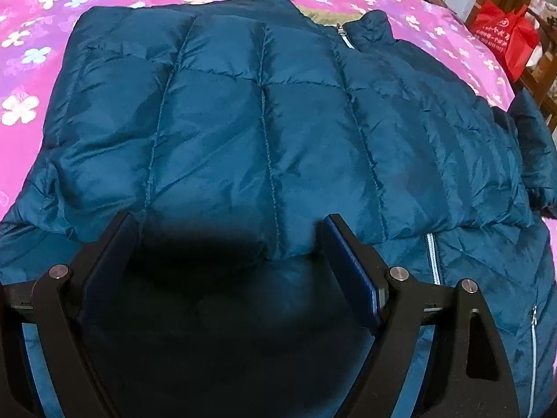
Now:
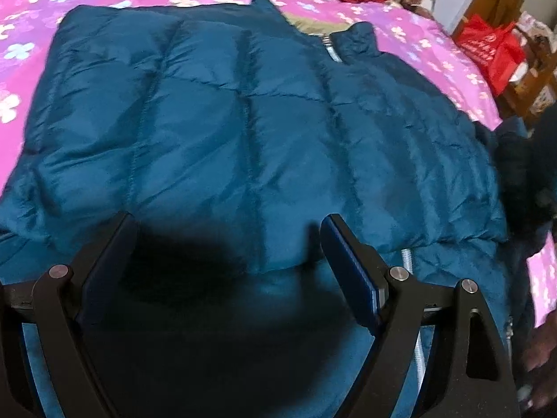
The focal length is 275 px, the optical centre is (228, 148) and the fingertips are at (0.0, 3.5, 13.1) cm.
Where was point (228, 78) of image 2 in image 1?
[244, 68]
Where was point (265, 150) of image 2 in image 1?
[283, 136]
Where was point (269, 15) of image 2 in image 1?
[282, 8]
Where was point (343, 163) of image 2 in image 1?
[362, 147]
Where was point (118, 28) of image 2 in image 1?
[132, 25]
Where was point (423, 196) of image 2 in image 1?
[444, 179]
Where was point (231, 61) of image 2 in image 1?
[246, 52]
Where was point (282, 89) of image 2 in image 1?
[298, 77]
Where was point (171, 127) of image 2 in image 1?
[189, 116]
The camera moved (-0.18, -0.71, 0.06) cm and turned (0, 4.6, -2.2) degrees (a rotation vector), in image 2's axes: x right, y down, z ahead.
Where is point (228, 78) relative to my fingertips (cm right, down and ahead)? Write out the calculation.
Match in image 1: (244, 68)
Lens distortion: small
With the camera's turn undone = (244, 68) rotated by (0, -4.6, 2.2) degrees = (225, 68)
Parallax in y = 68 - 78 = -10 px
Pixels from centre = 68 - 148 = -80 px
Depth = (focal length · move down - pixels from centre · move ahead) / parallax = (275 · (-0.71) - (-80) · 0.06) / (-10) = (-195.25 - (-4.8)) / (-10) = -190.45 / (-10) = 19.0 cm
Right of the camera ≈ 0.0 cm
Down from the camera ≈ -5.0 cm
From the fingertips = (right, down, depth) - fingertips = (0.0, -5.0, 19.0) - (0.0, 3.5, 13.1) = (0.0, -8.5, 5.9) cm
Would the fingertips close on that exact spot? no
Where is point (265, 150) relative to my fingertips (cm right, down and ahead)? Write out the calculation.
Match in image 1: (283, 136)
Lens distortion: small
With the camera's turn undone = (283, 136) rotated by (0, -4.6, 2.2) degrees = (261, 138)
Parallax in y = 138 - 150 = -12 px
Pixels from centre = 138 - 148 = -10 px
Depth = (focal length · move down - pixels from centre · move ahead) / parallax = (275 · (-0.71) - (-10) · 0.06) / (-12) = (-195.25 - (-0.6)) / (-12) = -194.65 / (-12) = 16.2 cm
Right of the camera = (x - centre x) · depth / focal length = (265 - 228) · 16.2 / 275 = 2.2 cm
Down from the camera = (y - centre y) · depth / focal length = (150 - 148) · 16.2 / 275 = 0.1 cm
From the fingertips = (right, down, depth) - fingertips = (2.2, 0.1, 16.2) - (0.0, 3.5, 13.1) = (2.2, -3.4, 3.1) cm
Would the fingertips close on that exact spot? no
